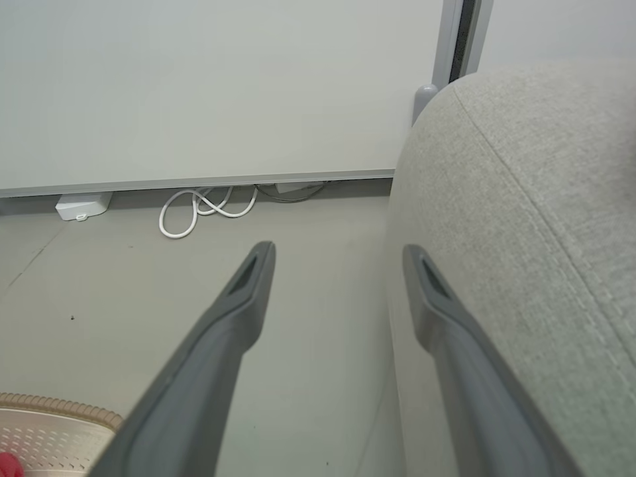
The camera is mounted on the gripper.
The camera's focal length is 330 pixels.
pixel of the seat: x=583, y=232
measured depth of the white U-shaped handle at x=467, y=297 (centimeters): not in view
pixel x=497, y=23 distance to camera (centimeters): 45.7
